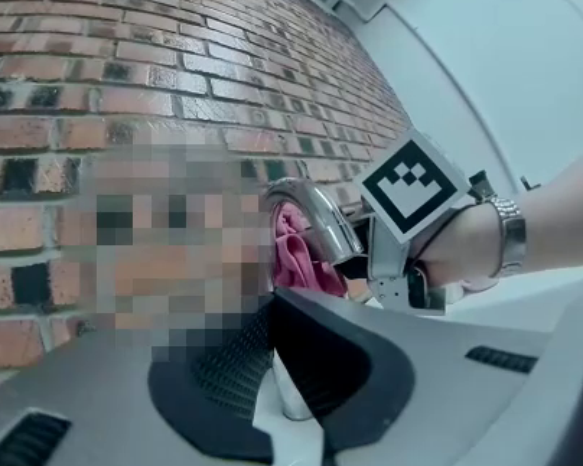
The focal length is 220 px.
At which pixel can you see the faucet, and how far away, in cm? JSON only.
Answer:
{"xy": [312, 222], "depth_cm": 14.4}

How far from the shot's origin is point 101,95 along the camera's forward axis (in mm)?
199

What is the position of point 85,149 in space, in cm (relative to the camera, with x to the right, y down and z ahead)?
(-25.4, -9.1, 18.6)

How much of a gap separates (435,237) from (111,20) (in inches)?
23.50

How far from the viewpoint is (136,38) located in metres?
0.232

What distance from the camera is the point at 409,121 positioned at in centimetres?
118.0

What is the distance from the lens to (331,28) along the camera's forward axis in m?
0.926

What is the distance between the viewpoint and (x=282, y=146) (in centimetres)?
40.4

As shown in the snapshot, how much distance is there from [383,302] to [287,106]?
17.63 inches

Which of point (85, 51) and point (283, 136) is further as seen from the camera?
point (283, 136)

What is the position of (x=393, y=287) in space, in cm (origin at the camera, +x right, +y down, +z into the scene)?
(9.3, 5.2, 19.6)

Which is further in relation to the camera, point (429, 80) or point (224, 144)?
point (429, 80)

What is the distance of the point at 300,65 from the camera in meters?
0.546

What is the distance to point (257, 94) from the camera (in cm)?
39.6

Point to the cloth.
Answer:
[300,260]

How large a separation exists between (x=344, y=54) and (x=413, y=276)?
3.812 ft

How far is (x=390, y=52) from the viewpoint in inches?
45.04

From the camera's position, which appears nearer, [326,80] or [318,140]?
[318,140]

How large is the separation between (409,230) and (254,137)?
31.2 centimetres
